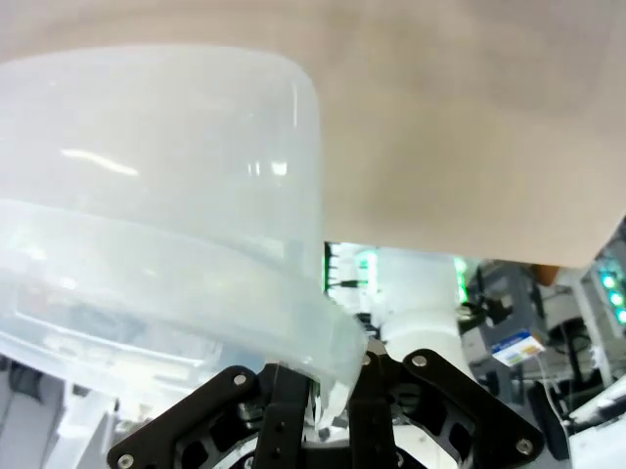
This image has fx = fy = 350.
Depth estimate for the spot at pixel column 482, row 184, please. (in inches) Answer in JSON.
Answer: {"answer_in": 11.9}
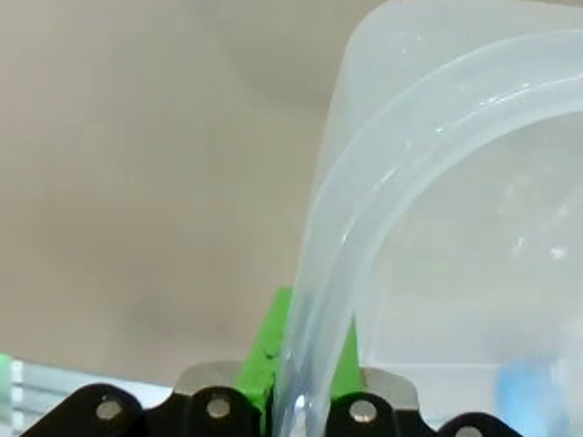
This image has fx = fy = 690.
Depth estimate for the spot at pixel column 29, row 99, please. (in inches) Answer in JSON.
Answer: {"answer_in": 13.1}
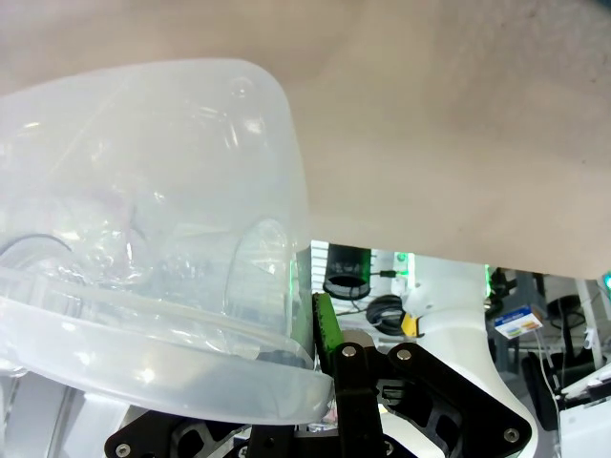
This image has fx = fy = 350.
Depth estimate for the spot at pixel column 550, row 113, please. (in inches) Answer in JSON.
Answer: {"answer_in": 8.8}
